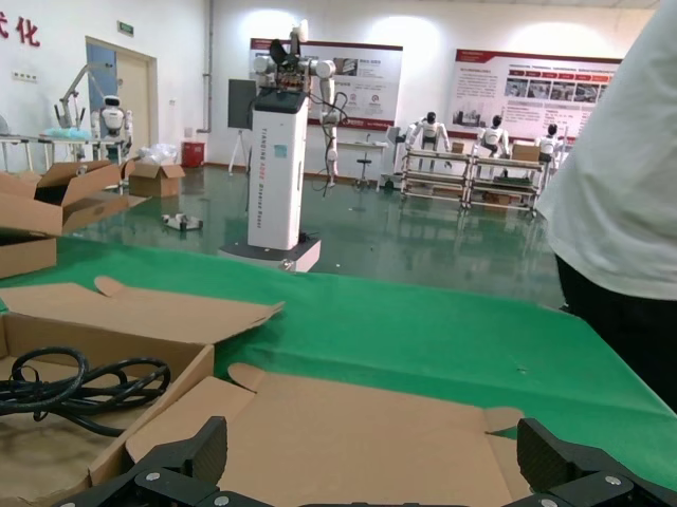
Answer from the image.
the surface at (x=129, y=256) depth from viewpoint: 0.8 m
the surface at (x=419, y=236) to the surface at (x=109, y=235) dist: 3.1 m
distance camera to the flat lid @ (x=349, y=433): 0.4 m
